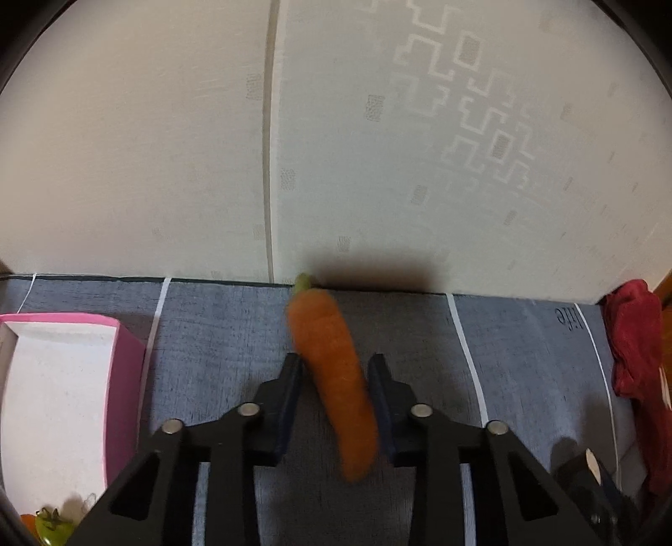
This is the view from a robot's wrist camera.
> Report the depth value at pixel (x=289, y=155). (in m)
0.096 metres
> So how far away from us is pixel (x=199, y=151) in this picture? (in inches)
3.5 inches
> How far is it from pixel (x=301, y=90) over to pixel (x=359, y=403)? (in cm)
13.0 centimetres
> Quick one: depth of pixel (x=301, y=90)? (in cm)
7.3 centimetres
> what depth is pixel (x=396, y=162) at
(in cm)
10.0 centimetres
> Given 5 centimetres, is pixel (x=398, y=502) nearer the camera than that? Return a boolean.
false
